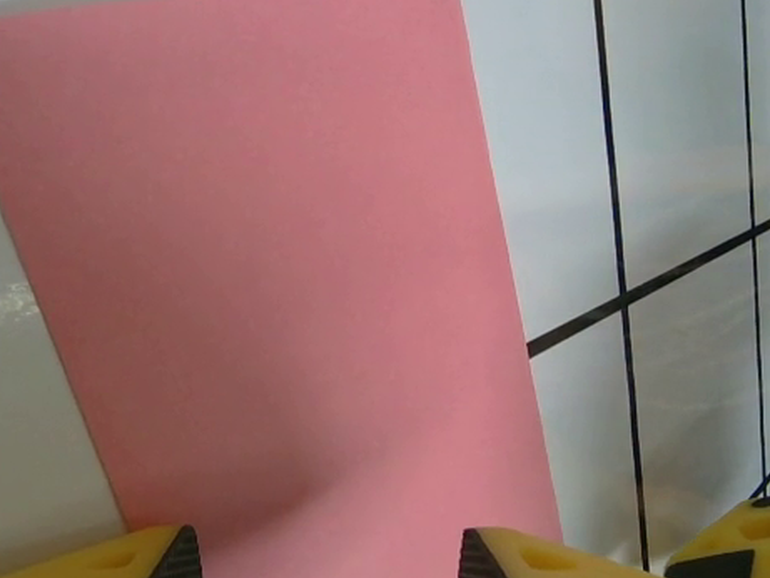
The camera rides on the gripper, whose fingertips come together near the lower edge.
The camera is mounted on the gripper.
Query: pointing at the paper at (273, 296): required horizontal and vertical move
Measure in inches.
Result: 0.4 left / 1.1 up
